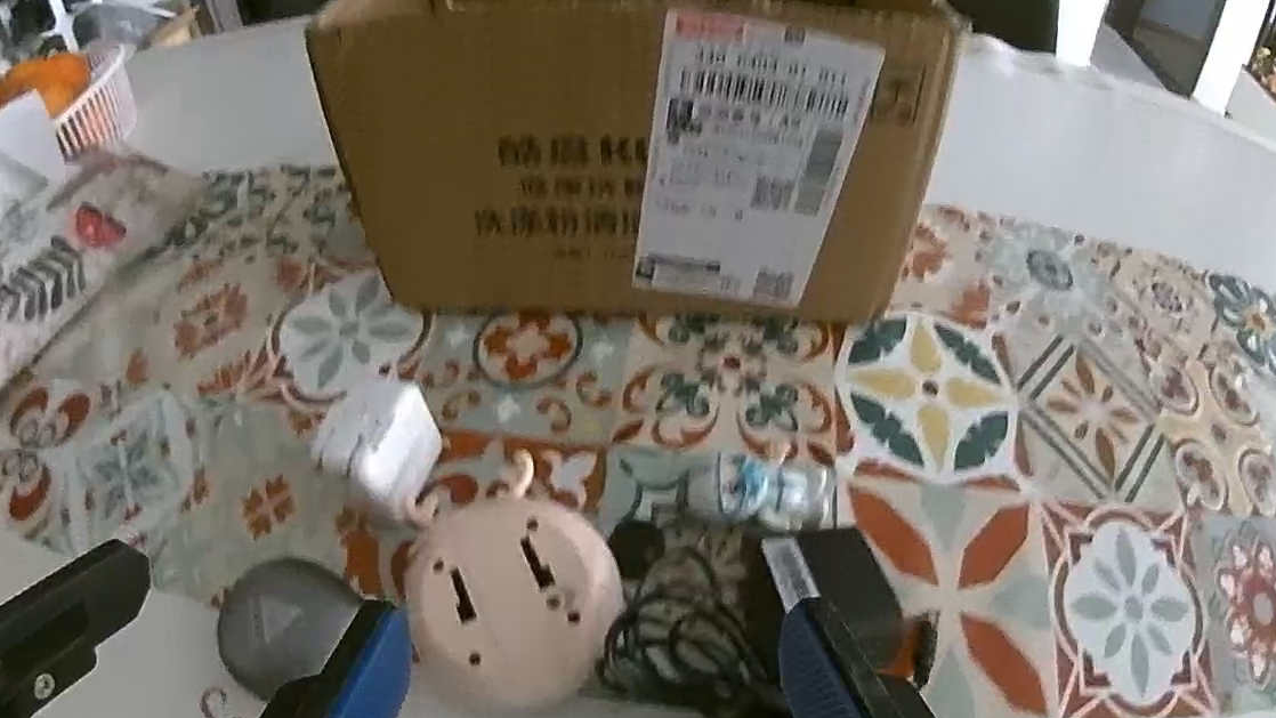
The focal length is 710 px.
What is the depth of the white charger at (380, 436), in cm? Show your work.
Physical size: about 4.6 cm
Opposite edges: (359, 498), (400, 380)
Apparent size = sqrt((400 - 359)^2 + (498 - 380)^2) = 125 px
Distance = focal length * physical size / apparent size = 710 * 4.6 / 125 = 26.1 cm
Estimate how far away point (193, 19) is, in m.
1.397
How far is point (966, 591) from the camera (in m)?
0.237
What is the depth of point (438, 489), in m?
0.279
